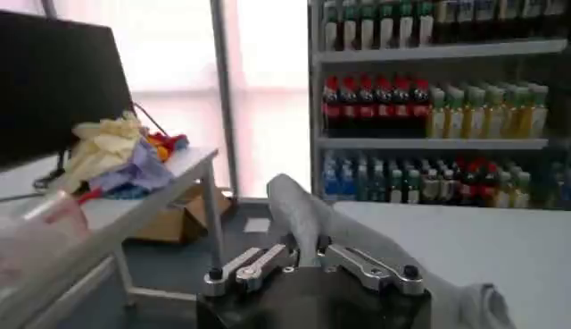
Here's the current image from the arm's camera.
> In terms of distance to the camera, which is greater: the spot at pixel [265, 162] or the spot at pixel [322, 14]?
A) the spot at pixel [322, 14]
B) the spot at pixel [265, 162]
B
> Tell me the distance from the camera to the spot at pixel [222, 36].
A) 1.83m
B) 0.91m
A
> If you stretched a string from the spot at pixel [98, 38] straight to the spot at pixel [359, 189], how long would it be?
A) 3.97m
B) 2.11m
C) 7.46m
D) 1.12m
D
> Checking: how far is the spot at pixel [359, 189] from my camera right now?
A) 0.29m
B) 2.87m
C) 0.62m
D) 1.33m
D
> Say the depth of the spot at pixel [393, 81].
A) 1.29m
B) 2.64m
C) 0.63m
A
